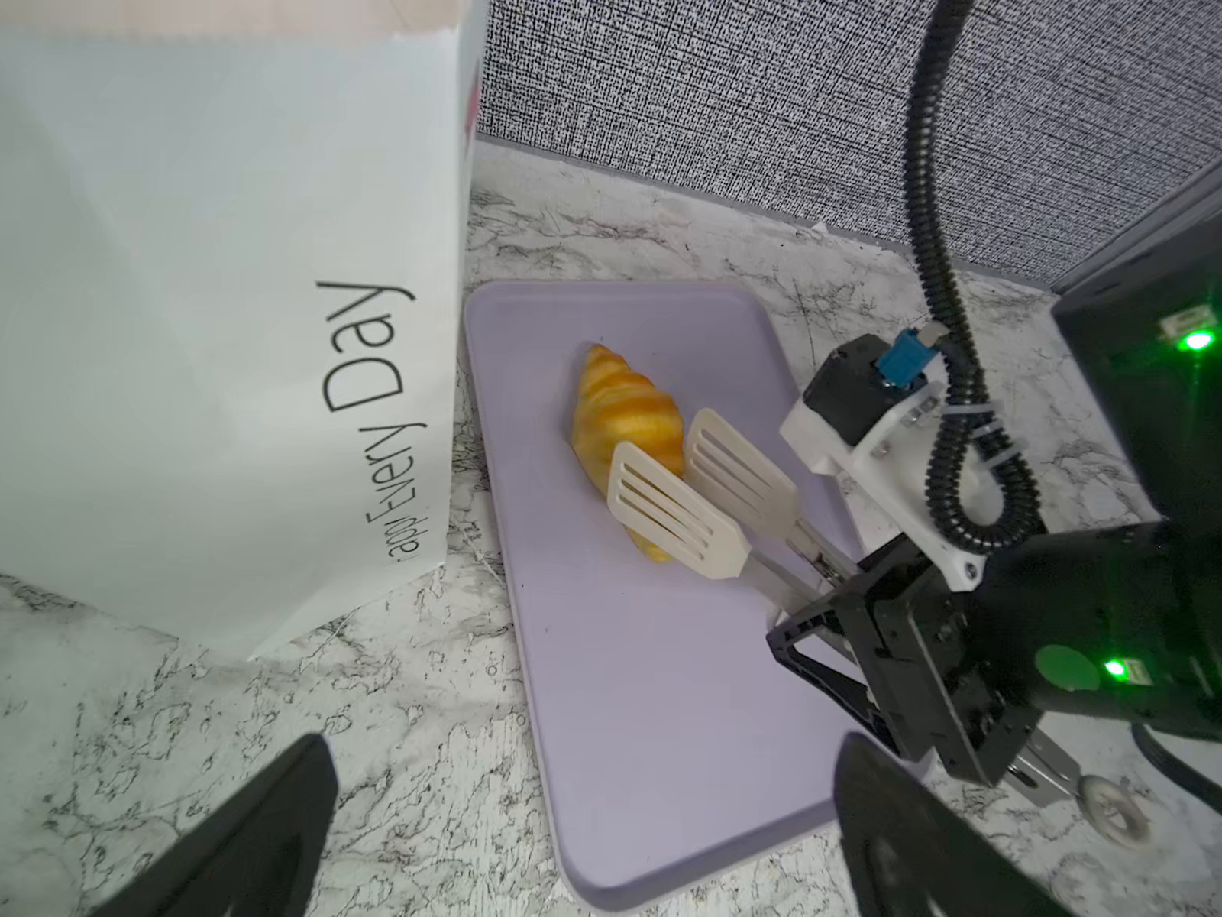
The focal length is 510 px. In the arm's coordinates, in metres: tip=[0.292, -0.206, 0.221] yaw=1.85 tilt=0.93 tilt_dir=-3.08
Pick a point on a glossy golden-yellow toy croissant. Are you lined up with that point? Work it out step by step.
Glossy golden-yellow toy croissant: at (621, 409)
Going straight down, the gripper lands at: (466, 738)
Offset right in the picture: about 0.074 m
Offset up in the picture: about 0.170 m
Picture right, in the arm's axes = (cos(yaw), sin(yaw)) = (cos(1.85), sin(1.85)) = (-0.276, 0.961)
Picture up, in the arm's axes = (-sin(yaw), cos(yaw)) = (-0.961, -0.276)
Move = offset right * picture right + offset up * picture up = 0.074 * (-0.276, 0.961) + 0.170 * (-0.961, -0.276) = (-0.184, 0.024) m
Goal = tip + move = (0.292, -0.206) + (-0.184, 0.024) = (0.108, -0.182) m
Distance to move = sqrt((-0.184)^2 + 0.024^2) = 0.186 m
Lined up (within 0.02 m)? 0.186 >= 0.02, so no
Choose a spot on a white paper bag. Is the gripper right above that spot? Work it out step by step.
White paper bag: at (147, 202)
Going straight down, the gripper lands at: (466, 738)
Offset right in the picture: about -0.075 m
Offset up in the picture: about 0.071 m
Picture right, in the arm's axes = (cos(yaw), sin(yaw)) = (cos(1.85), sin(1.85)) = (-0.276, 0.961)
Picture up, in the arm's axes = (-sin(yaw), cos(yaw)) = (-0.961, -0.276)
Move = offset right * picture right + offset up * picture up = -0.075 * (-0.276, 0.961) + 0.071 * (-0.961, -0.276) = (-0.048, -0.092) m
Goal = tip + move = (0.292, -0.206) + (-0.048, -0.092) = (0.244, -0.298) m
Distance to move = sqrt((-0.048)^2 + (-0.092)^2) = 0.104 m
Lined up (within 0.02 m)? 0.104 >= 0.02, so no
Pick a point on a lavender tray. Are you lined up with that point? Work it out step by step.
Lavender tray: at (687, 740)
Going straight down, the gripper lands at: (466, 738)
Offset right in the picture: about 0.131 m
Offset up in the picture: about -0.002 m
Picture right, in the arm's axes = (cos(yaw), sin(yaw)) = (cos(1.85), sin(1.85)) = (-0.276, 0.961)
Picture up, in the arm's axes = (-sin(yaw), cos(yaw)) = (-0.961, -0.276)
Move = offset right * picture right + offset up * picture up = 0.131 * (-0.276, 0.961) + (-0.002) * (-0.961, -0.276) = (-0.034, 0.126) m
Goal = tip + move = (0.292, -0.206) + (-0.034, 0.126) = (0.258, -0.080) m
Distance to move = sqrt((-0.034)^2 + 0.126^2) = 0.131 m
Lined up (within 0.02 m)? 0.131 >= 0.02, so no
